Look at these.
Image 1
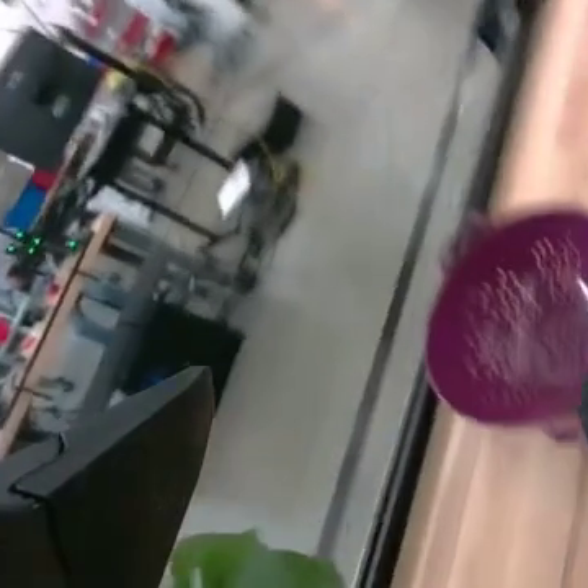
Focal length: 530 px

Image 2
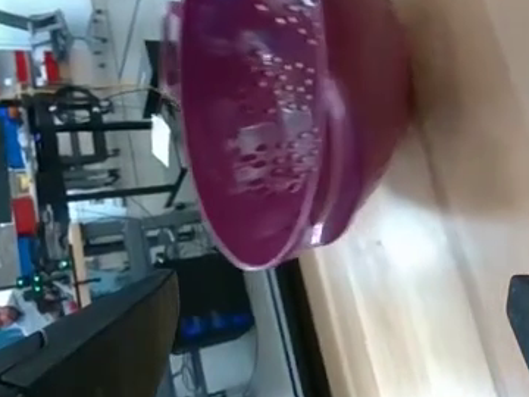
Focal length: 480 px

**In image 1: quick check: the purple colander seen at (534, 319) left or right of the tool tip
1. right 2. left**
1

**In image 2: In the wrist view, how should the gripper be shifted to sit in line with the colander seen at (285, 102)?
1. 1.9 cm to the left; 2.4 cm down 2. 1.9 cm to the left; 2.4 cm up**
2

